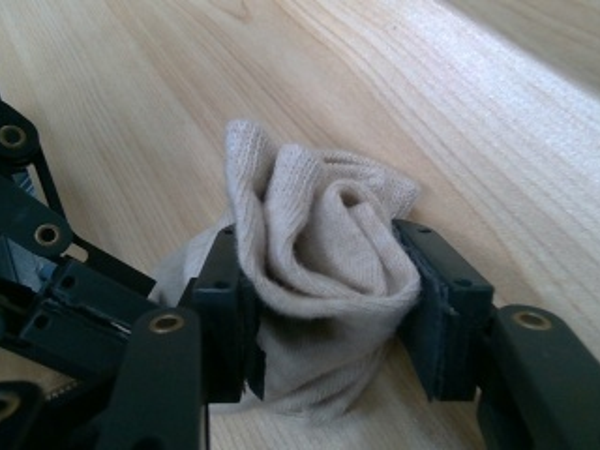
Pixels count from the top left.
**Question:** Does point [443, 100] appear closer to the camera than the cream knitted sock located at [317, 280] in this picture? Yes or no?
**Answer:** No

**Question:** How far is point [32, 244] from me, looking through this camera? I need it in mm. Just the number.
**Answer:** 91

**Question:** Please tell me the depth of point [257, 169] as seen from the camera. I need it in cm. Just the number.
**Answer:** 9

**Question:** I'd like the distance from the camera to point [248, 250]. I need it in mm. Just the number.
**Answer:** 79

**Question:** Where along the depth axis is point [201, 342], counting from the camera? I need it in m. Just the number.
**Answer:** 0.06

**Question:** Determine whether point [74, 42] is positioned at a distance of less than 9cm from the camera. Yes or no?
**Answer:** No

